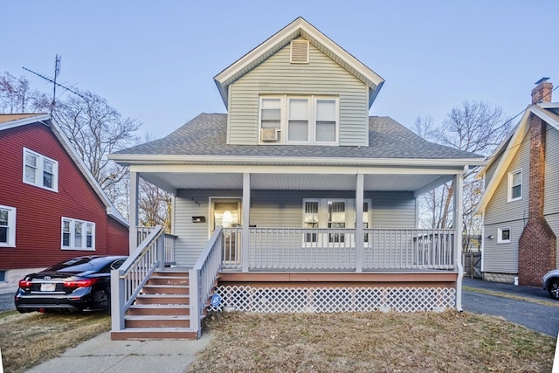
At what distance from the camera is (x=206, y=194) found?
10.5 m

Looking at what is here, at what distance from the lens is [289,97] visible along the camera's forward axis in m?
9.48

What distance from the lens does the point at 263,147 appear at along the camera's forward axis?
8969 mm

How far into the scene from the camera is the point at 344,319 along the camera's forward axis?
7.08 metres

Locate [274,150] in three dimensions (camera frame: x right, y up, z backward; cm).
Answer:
(-12, 88, -846)

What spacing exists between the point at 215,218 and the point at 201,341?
527 cm

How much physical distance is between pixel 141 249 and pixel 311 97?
5833 mm

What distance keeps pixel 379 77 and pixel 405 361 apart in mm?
7100

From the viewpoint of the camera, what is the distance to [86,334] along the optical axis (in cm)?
593

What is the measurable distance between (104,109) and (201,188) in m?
6.85

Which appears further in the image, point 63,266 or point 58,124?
point 58,124

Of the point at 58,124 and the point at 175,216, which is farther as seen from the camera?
the point at 58,124

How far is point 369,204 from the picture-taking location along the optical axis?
10.6 metres

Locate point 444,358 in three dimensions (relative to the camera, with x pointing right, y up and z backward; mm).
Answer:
(2310, -2414, -4828)

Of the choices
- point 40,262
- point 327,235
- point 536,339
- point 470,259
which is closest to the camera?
point 536,339

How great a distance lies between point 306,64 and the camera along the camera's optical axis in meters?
9.48

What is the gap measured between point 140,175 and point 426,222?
61.1 feet

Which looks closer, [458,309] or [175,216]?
[458,309]

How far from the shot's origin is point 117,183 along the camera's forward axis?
1977cm

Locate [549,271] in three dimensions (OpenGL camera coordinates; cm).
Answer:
(742, -233, -945)

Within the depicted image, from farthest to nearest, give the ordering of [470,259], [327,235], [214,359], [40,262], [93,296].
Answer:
[470,259]
[40,262]
[327,235]
[93,296]
[214,359]

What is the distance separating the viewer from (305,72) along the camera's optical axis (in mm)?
9469

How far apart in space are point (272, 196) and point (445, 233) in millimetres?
4909
